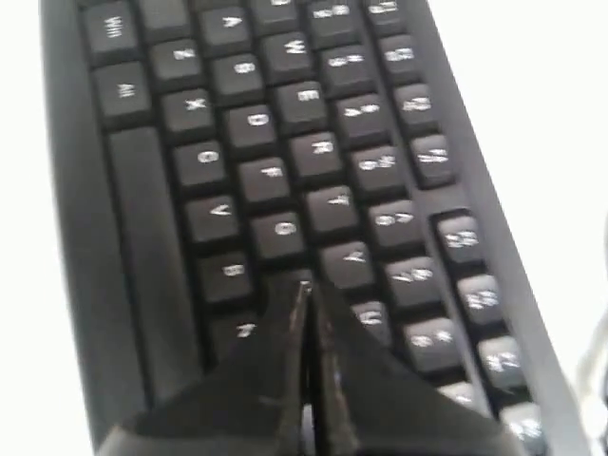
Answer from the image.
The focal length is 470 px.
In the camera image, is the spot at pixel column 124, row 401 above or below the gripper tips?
below

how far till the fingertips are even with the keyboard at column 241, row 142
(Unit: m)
0.052

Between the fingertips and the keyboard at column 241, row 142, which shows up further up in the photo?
the keyboard at column 241, row 142

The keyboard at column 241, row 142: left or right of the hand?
left

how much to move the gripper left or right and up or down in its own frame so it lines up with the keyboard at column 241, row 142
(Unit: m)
left: 0.021, then up: 0.040

